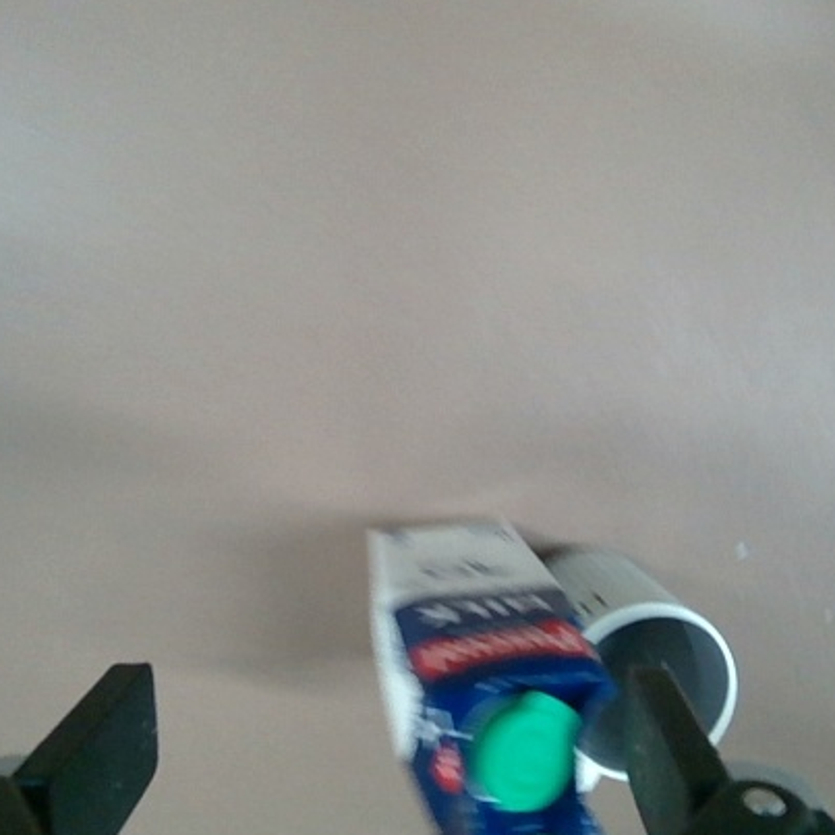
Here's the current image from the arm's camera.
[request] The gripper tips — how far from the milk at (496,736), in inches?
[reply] 3 in
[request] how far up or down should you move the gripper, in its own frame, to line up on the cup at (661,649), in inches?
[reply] down 3 in
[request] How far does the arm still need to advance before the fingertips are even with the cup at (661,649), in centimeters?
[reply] 23 cm
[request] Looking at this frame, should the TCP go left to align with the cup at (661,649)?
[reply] no
